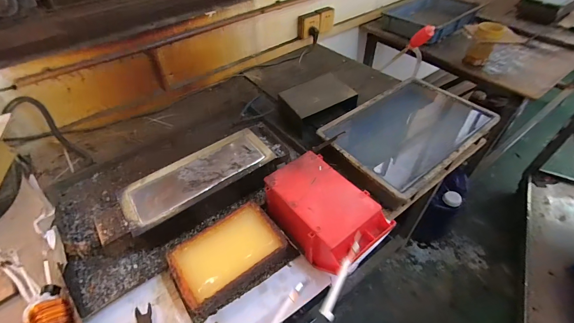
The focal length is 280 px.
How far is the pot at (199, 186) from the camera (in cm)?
67.8
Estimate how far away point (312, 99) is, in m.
0.846
